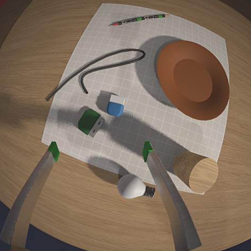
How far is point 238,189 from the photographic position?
18.2 cm

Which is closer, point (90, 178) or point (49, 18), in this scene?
point (90, 178)

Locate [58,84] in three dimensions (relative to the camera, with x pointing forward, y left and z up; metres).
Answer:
(0.203, 0.123, 0.077)

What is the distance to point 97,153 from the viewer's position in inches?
7.64

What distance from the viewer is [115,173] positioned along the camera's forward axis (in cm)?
19.2

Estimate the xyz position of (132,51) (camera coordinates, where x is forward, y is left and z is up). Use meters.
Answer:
(0.201, -0.015, 0.133)

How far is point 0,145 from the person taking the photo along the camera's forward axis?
20.1 centimetres

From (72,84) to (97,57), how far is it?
0.067m

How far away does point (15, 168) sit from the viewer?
0.645ft

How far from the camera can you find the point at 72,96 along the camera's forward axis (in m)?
0.200

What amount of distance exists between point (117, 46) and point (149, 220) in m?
0.328

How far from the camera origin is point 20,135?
0.656 feet

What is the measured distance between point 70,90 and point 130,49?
0.129m

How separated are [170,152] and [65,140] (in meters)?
0.173

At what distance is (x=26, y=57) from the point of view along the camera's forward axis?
8.27 inches

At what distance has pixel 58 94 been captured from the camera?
0.659 ft

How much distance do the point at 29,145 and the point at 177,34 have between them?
38.2 cm

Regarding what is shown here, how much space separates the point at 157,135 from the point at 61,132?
16.0 cm

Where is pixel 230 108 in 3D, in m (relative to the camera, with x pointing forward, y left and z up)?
(0.192, -0.212, 0.032)
